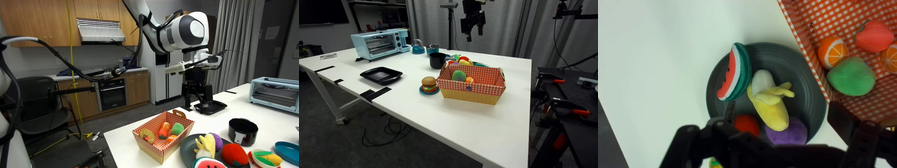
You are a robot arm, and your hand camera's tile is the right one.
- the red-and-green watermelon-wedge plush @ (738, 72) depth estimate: 12.3 inches
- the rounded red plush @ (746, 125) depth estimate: 14.0 inches
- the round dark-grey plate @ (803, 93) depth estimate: 14.2 inches
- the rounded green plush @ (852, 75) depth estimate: 10.5 inches
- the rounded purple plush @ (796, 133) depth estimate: 13.1 inches
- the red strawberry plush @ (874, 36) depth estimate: 10.8 inches
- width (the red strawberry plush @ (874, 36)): 2.1 inches
